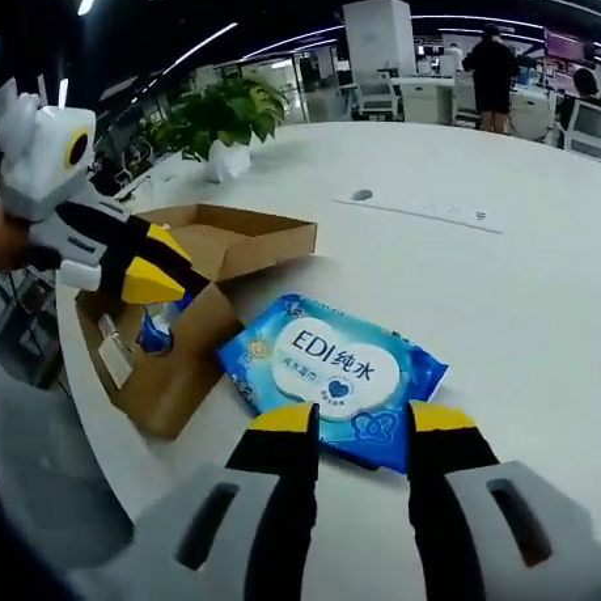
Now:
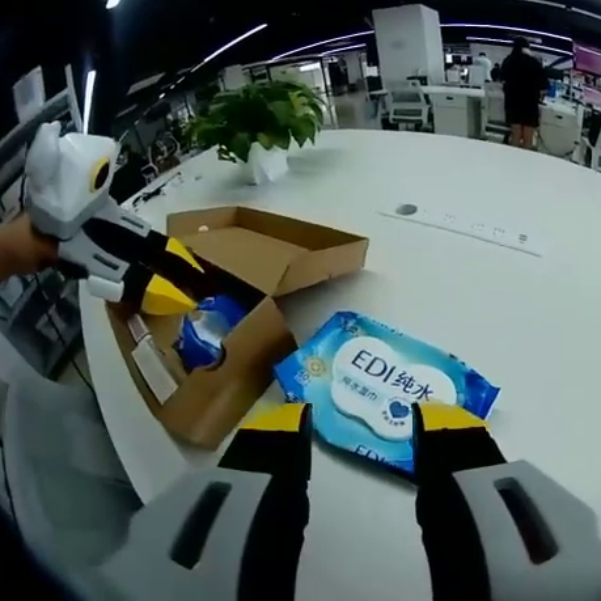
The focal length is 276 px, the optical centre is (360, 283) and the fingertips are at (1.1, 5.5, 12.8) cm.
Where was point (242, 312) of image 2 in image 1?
[189, 299]
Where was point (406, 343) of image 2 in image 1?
[348, 323]
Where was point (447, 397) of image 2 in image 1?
[389, 375]
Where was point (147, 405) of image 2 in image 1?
[108, 395]
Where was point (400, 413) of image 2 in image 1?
[339, 392]
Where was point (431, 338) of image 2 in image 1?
[373, 317]
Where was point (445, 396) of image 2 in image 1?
[388, 374]
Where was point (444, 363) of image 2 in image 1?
[387, 341]
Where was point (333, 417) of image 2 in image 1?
[275, 398]
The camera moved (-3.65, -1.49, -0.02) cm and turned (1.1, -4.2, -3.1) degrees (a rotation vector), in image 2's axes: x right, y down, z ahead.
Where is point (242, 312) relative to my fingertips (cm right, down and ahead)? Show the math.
Match in image 1: (189, 299)
Lens distortion: too large to triangulate
Depth by eye ≈ 27.6 cm
Right of the camera ≈ -12.6 cm
Down from the camera ≈ 3.1 cm
Offset = (right, down, depth) - fingertips = (-12.6, 3.1, 27.6) - (1.1, 5.5, 12.8) = (-13.7, -2.4, 14.8) cm
Would the fingertips close on that exact spot? no
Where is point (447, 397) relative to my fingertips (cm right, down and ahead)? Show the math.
Match in image 1: (389, 375)
Lens distortion: too large to triangulate
Depth by eye ≈ 20.0 cm
Right of the camera ≈ 6.9 cm
Down from the camera ≈ 9.1 cm
Offset = (right, down, depth) - fingertips = (6.9, 9.1, 20.0) - (1.1, 5.5, 12.8) = (5.8, 3.6, 7.2) cm
Would the fingertips close on that exact spot? no
